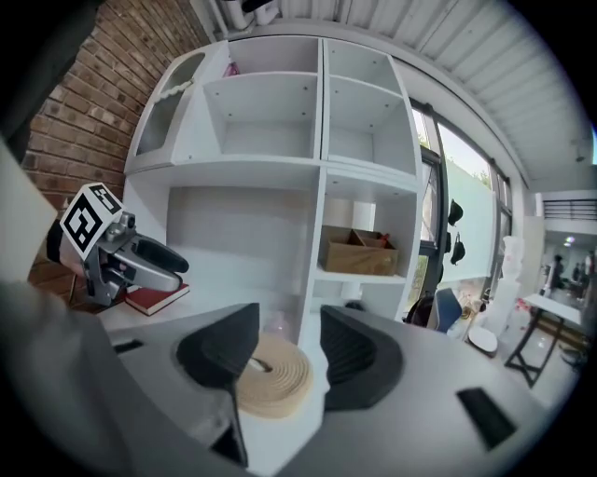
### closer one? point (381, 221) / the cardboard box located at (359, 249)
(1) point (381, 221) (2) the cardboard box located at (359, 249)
(2) the cardboard box located at (359, 249)

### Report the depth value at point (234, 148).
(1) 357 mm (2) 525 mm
(2) 525 mm

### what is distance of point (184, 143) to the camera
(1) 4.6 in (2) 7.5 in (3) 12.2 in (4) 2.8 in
(3) 12.2 in

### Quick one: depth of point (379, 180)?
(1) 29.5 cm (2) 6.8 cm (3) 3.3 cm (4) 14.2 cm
(1) 29.5 cm

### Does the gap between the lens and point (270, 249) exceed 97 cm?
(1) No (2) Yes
(1) No

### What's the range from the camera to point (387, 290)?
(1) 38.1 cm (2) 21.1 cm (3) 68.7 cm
(1) 38.1 cm

